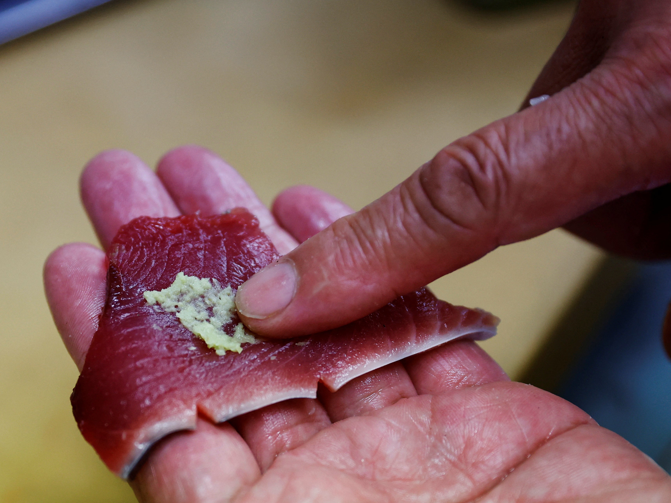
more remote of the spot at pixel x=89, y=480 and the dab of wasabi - the spot at pixel x=89, y=480
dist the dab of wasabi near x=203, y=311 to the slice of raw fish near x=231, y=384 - 0.018 m
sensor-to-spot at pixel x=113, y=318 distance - 0.161 m
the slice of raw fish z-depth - 0.153 m
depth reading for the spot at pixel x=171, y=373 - 0.153 m
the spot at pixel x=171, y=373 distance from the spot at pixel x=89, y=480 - 0.056 m
